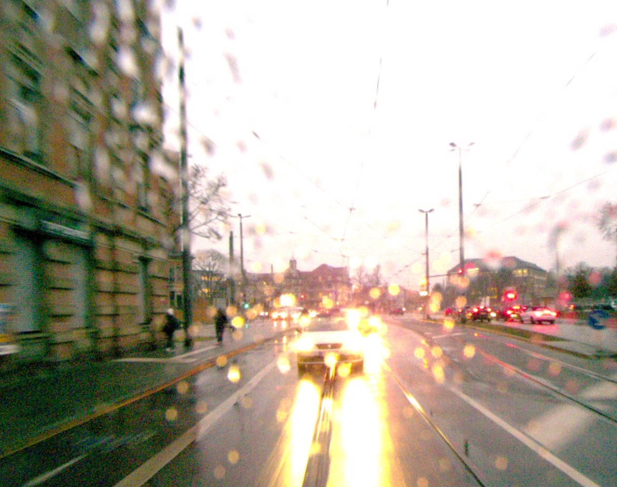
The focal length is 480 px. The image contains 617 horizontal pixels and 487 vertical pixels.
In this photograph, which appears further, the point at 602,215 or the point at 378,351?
the point at 602,215

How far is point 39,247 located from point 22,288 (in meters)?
1.06

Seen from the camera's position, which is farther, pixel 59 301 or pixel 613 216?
pixel 613 216

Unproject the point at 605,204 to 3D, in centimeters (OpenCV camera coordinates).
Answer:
(4355, -554, 6773)

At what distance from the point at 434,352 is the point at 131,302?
33.8ft

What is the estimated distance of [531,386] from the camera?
28.9 feet

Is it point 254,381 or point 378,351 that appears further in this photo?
point 378,351

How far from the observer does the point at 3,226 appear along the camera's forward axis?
10782 millimetres

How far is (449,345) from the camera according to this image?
59.9ft

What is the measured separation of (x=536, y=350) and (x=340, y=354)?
7.93 metres

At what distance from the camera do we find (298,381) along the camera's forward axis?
1120 cm

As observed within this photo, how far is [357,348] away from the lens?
1271 cm

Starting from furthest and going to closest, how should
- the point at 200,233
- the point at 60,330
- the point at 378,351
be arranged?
1. the point at 200,233
2. the point at 378,351
3. the point at 60,330

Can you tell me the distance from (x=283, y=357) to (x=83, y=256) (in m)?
7.08

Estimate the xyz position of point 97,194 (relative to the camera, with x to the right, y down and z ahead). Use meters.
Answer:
(-5.97, -1.30, 14.78)

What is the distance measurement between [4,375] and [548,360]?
44.1 ft

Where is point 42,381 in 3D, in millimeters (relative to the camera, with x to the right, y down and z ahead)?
(-6025, 3214, 11257)

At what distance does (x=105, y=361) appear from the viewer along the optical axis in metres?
14.1

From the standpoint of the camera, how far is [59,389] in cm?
1018

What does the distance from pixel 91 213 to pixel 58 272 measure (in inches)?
95.6

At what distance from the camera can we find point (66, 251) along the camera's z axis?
13.0 metres

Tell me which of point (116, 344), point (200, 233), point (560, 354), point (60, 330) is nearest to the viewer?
point (60, 330)

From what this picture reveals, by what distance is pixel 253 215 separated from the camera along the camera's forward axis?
212 ft
